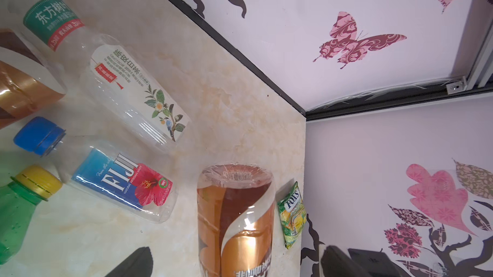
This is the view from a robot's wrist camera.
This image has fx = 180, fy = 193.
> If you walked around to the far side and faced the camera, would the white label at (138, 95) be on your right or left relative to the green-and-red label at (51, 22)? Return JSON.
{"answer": "left"}
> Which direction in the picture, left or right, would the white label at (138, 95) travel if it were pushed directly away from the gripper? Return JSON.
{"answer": "left"}
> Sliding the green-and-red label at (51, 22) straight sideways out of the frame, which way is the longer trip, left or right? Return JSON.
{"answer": "right"}
